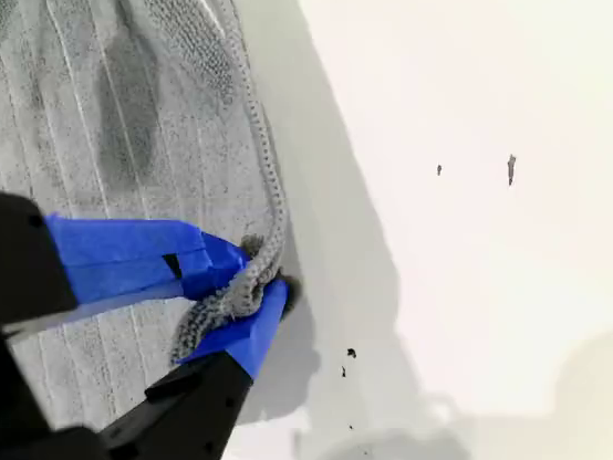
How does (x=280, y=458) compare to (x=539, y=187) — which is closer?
(x=539, y=187)

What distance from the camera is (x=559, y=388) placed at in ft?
0.509

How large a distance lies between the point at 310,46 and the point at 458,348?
4.59 inches

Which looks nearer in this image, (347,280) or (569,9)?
(569,9)

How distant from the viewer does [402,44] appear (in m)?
0.164

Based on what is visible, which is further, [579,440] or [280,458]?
[280,458]

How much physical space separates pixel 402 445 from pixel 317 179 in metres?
0.101

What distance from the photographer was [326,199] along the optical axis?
18.1cm

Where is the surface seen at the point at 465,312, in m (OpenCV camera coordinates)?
(0.053, 0.027, 0.165)

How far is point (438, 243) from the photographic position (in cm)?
16.6

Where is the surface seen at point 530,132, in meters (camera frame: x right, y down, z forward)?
(0.068, -0.030, 0.152)

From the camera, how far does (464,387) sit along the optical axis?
170 millimetres

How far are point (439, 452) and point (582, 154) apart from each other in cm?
11.0

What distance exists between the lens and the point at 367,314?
0.604 feet

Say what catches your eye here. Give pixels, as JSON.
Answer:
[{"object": "towel", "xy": [92, 134]}]

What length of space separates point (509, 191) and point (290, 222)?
3.02 inches

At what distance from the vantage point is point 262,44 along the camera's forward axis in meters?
0.184

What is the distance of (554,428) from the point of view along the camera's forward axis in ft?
0.515
